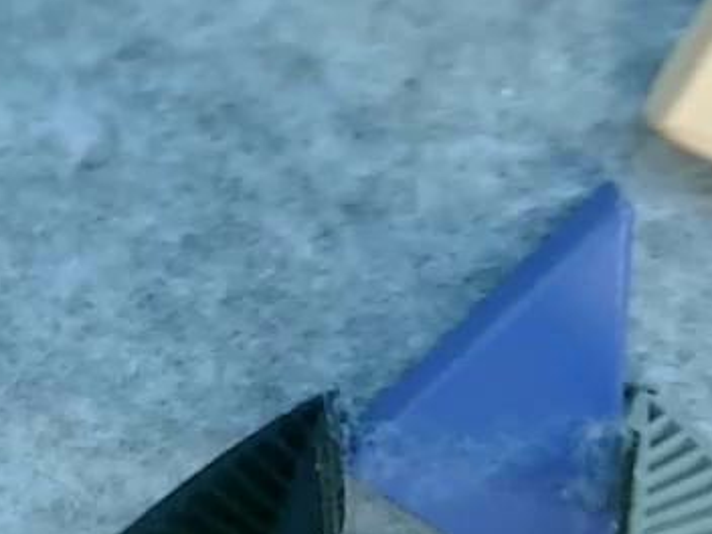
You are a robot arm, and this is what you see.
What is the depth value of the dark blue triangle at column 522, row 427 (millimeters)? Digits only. 111
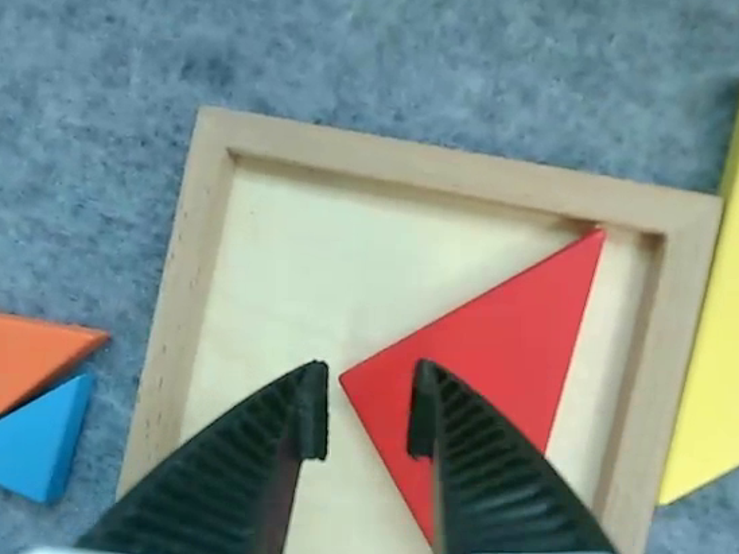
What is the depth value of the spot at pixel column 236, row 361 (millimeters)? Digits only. 154
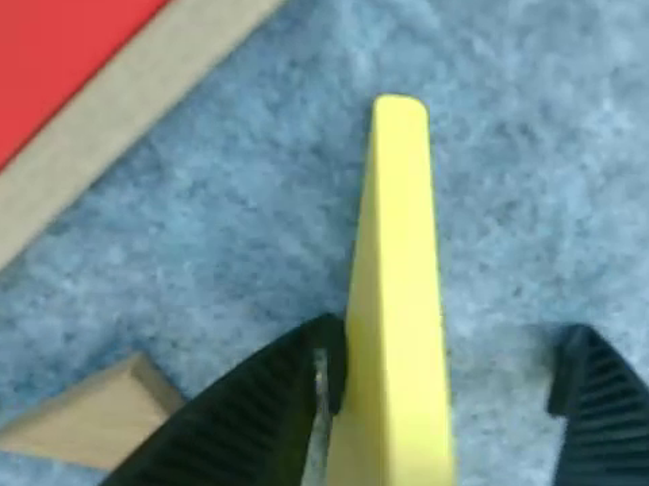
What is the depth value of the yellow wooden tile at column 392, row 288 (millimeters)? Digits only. 85
